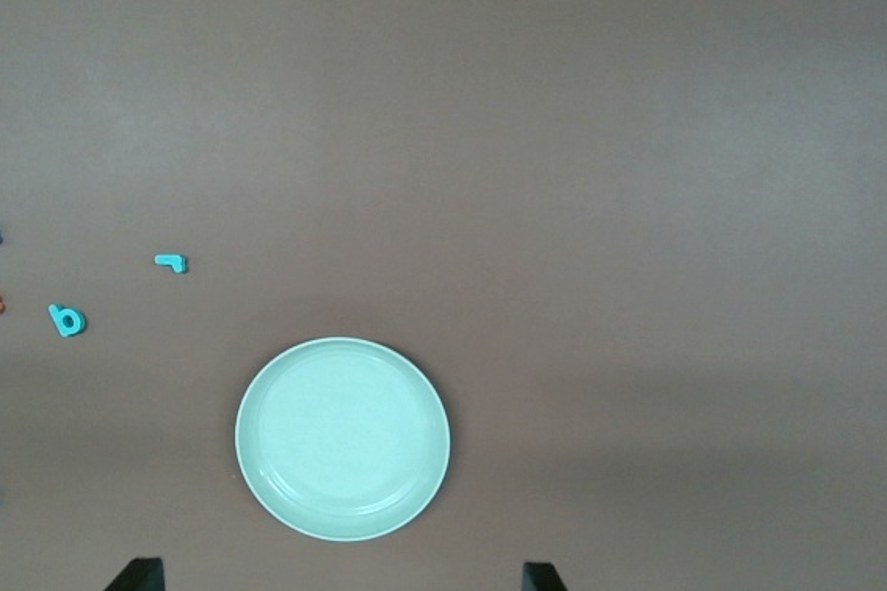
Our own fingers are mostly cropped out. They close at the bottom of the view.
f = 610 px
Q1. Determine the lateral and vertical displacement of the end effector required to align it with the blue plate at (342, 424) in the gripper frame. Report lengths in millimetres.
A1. You'd move 30 millimetres left and 53 millimetres down.

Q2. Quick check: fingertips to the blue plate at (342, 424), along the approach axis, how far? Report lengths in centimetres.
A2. 40.9 centimetres ahead.

